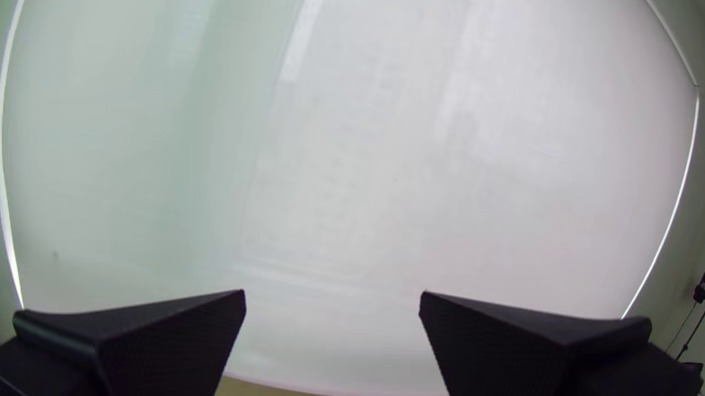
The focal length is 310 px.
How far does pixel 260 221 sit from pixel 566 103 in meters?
0.588

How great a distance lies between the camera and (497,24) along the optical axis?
41.1 centimetres

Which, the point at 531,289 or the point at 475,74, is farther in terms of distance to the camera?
the point at 531,289

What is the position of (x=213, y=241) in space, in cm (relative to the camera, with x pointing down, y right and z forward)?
(6.7, -22.0, 45.6)

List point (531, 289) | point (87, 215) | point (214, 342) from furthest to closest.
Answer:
point (531, 289) → point (87, 215) → point (214, 342)

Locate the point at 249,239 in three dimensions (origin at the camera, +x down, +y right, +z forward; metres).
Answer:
(0.064, -0.161, 0.464)

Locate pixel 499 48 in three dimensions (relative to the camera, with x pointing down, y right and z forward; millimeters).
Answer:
(-249, 243, 425)

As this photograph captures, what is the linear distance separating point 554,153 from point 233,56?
0.568 m

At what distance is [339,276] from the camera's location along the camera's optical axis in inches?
19.88

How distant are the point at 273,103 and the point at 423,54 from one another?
23.0 cm

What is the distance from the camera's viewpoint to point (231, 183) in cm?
43.5

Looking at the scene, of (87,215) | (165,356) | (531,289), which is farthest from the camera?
(531,289)

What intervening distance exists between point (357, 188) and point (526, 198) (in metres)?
0.319

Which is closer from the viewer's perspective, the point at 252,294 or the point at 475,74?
the point at 475,74

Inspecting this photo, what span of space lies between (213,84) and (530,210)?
0.580 meters

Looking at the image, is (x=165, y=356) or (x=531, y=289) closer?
(x=165, y=356)

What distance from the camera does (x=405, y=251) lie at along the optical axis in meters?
0.508

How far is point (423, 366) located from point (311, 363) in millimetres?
250

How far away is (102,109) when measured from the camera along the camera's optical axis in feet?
1.194

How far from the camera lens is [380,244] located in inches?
19.59

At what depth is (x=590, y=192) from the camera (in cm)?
53.3

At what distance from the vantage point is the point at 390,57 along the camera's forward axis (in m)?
0.415

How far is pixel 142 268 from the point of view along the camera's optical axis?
0.448 metres
